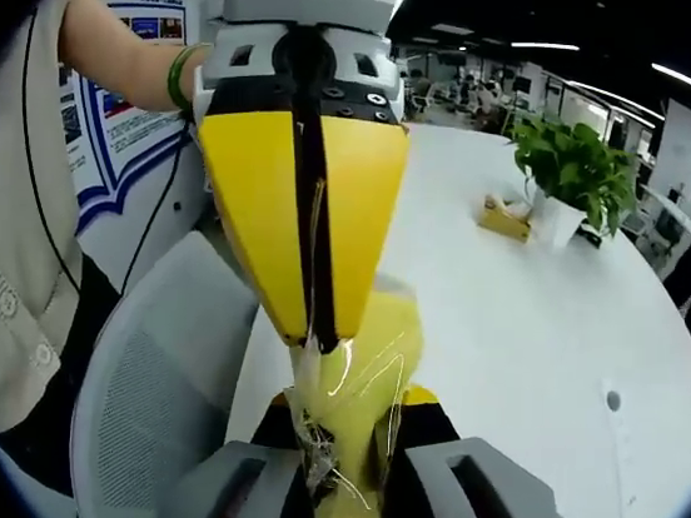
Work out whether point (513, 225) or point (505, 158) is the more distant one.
Point (505, 158).
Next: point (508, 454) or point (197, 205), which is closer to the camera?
Point (508, 454).
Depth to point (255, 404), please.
Roughly 0.294 m.
